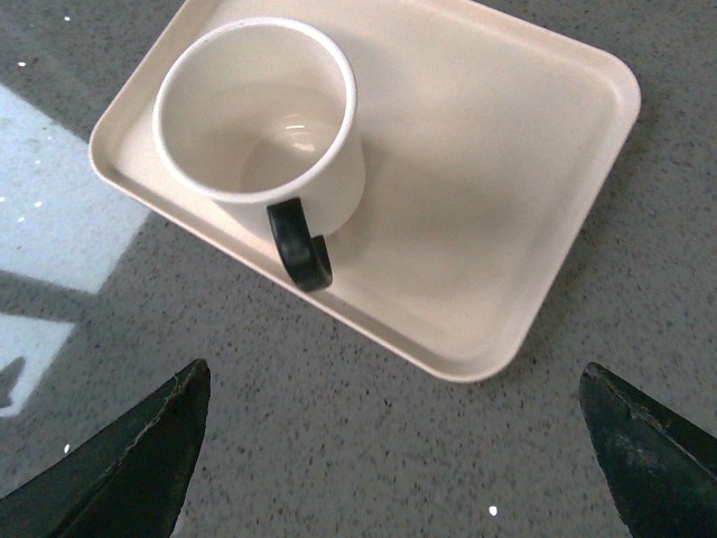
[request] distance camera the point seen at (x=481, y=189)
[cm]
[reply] around 27.1 cm
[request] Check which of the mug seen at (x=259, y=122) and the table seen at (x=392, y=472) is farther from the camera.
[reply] the mug
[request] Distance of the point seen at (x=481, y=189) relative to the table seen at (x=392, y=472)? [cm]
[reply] around 17.0 cm
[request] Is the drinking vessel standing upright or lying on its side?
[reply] Standing upright
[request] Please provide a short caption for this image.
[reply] Cream mug on a tray
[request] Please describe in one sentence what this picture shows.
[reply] A cream-coloured mug with a black handle stands on a cream rectangular tray on a dark, speckled surface, with two dark gripper fingers visible at the lower edges.
